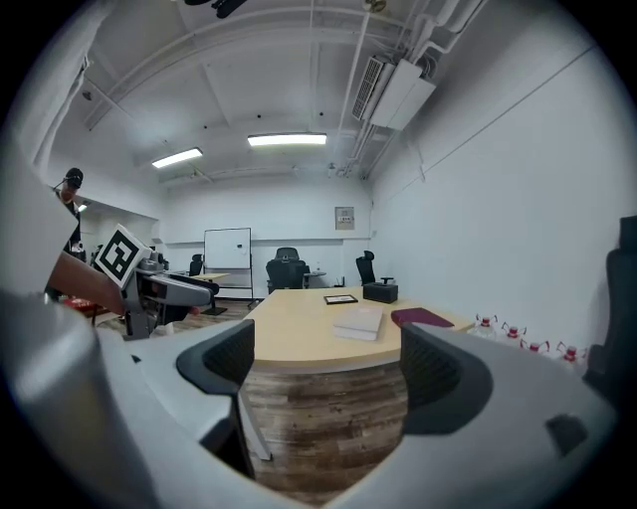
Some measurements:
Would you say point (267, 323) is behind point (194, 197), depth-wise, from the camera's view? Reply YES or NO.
NO
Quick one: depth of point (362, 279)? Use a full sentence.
The range from the camera to point (362, 279) is 248 centimetres.
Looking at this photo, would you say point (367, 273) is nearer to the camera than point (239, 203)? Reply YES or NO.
YES
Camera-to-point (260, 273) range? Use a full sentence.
Seen from the camera, point (260, 273) lies at a depth of 327 centimetres.
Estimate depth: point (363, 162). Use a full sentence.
The distance between the camera and point (363, 162) comes out to 307 centimetres.
